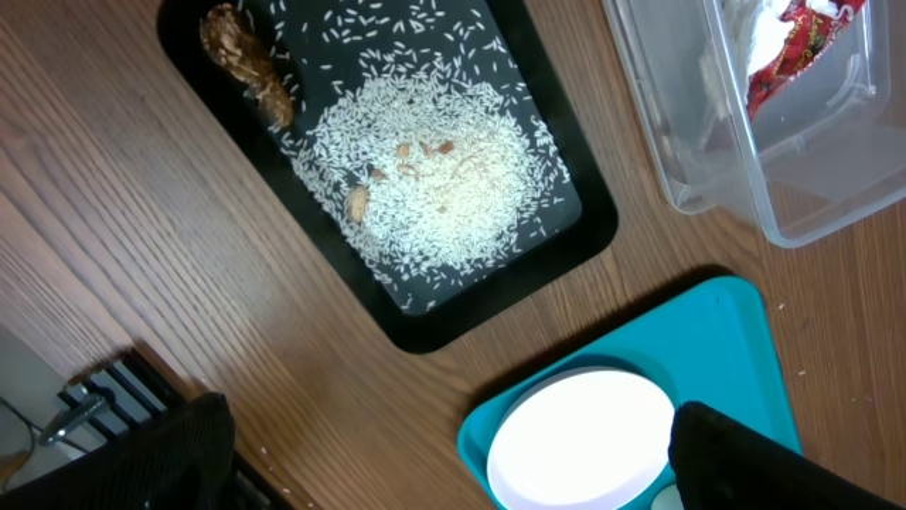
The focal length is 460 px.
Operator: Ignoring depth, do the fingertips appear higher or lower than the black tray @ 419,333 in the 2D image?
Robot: In the 2D image, the fingertips appear lower than the black tray @ 419,333.
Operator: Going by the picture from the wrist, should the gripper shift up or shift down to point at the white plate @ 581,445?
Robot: Shift down.
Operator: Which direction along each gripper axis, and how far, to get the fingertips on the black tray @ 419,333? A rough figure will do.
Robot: Shift 1 in to the left, 6 in down and 9 in forward.
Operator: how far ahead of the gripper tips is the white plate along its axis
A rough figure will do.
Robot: I'd say 10 in.
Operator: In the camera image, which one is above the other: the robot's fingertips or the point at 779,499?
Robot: In the camera image, the robot's fingertips are above the point at 779,499.
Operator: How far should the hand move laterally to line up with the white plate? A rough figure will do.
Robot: For the white plate: 5 in to the right.
